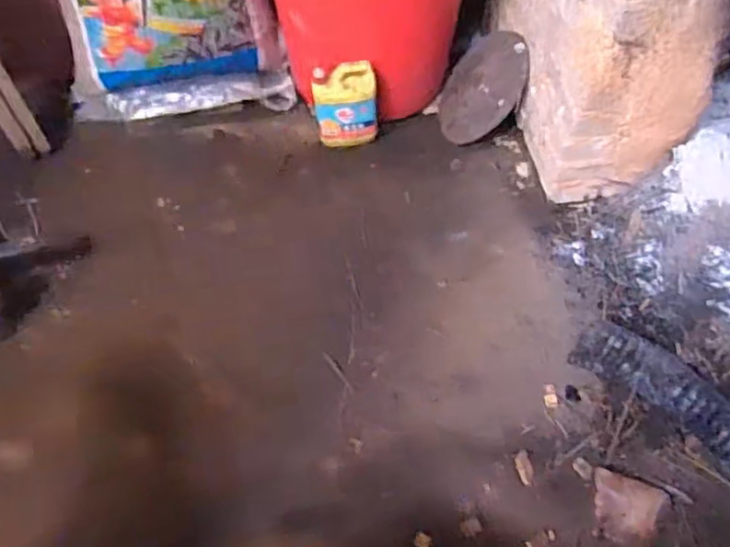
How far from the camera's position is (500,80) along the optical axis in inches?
59.56

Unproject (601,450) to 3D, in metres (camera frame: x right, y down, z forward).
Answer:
(0.425, 0.319, 1.057)

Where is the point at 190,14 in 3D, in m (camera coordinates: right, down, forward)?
(-0.401, -0.598, 1.494)

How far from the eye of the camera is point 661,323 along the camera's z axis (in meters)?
1.232

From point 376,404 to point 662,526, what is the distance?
0.524m

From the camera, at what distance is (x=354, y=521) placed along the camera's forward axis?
0.996 m

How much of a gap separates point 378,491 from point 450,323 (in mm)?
373

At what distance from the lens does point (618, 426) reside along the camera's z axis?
107.1cm

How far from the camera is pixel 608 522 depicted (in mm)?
963

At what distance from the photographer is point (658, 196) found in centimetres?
129.5

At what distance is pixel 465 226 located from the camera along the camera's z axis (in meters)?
1.455

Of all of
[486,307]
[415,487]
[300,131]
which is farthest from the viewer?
[300,131]

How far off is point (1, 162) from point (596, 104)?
54.77 inches

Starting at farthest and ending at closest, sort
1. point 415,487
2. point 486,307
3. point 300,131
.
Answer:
1. point 300,131
2. point 486,307
3. point 415,487

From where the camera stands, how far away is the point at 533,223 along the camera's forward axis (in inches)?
56.31

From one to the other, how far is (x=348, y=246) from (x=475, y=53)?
0.629 metres

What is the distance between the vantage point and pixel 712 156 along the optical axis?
124.3cm

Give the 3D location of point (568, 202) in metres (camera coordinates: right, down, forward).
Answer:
(0.472, -0.164, 1.401)

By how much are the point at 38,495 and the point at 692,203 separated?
52.77 inches

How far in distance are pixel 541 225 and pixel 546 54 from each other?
14.66 inches

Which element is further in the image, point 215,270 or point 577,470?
point 215,270

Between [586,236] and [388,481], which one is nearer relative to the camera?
[388,481]

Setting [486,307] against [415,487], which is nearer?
[415,487]
